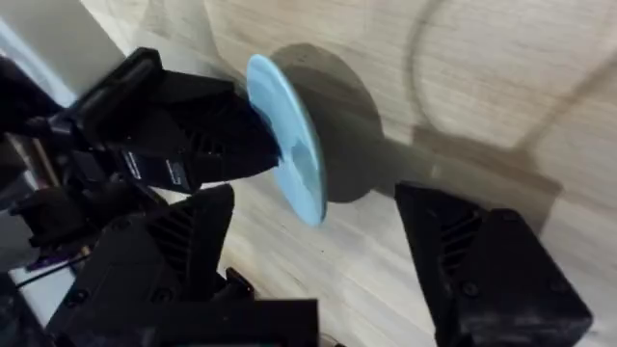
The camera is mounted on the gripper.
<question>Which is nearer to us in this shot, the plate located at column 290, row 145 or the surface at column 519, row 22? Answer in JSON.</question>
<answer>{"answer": "surface at column 519, row 22"}</answer>
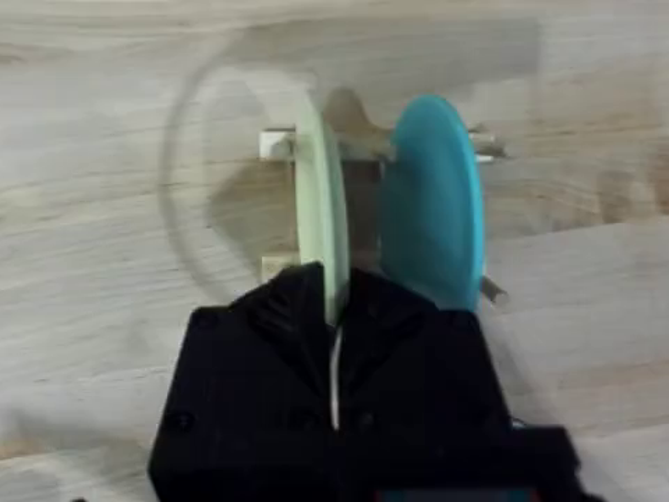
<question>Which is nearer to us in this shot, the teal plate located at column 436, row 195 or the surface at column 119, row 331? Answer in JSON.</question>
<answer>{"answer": "teal plate located at column 436, row 195"}</answer>
